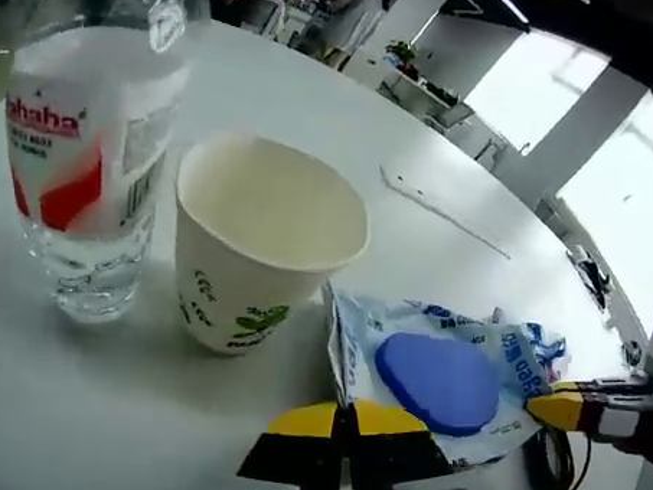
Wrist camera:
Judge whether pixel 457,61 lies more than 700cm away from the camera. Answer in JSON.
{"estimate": false}
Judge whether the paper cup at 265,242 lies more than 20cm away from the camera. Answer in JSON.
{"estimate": false}
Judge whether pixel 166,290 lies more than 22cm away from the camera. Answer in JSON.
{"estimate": false}
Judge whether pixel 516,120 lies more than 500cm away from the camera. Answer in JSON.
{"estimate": false}
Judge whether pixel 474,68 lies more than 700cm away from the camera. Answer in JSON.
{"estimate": false}
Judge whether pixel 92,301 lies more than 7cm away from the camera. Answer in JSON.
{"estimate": true}
